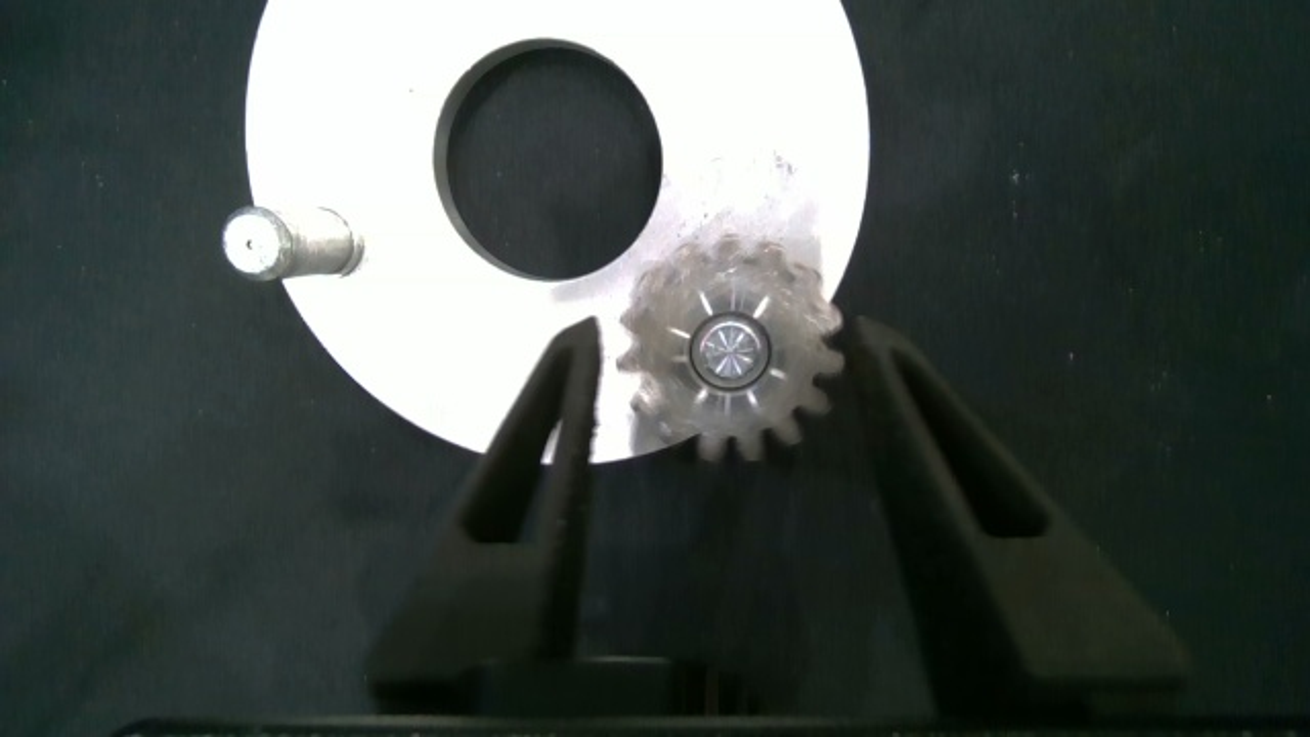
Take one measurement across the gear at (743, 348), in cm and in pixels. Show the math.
Physical size ≈ 3.5 cm
Edge pixels: (634, 343), (838, 353)
Size in pixels = √((838 - 634)² + (353 - 343)²) = 204 px
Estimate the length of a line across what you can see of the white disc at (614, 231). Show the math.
Physical size ≈ 11.3 cm
Edge pixels: (355, 231), (856, 231)
Size in pixels = 856 - 355 = 501 px
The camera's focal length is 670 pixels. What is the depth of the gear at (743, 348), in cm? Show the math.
Distance from the camera = focal length × physical size / size in pixels = 670 × 3.5 / 204 = 11.5 cm
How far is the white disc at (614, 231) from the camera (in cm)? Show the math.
Distance from the camera = focal length × physical size / size in pixels = 670 × 11.3 / 501 = 15.1 cm
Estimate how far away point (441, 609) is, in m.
0.069
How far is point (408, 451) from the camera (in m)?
0.169
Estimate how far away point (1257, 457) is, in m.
0.152
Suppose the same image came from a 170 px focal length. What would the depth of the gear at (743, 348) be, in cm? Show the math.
Distance from the camera = focal length × physical size / size in pixels = 170 × 3.5 / 204 = 2.9 cm
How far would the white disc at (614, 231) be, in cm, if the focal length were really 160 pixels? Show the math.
Distance from the camera = focal length × physical size / size in pixels = 160 × 11.3 / 501 = 3.6 cm
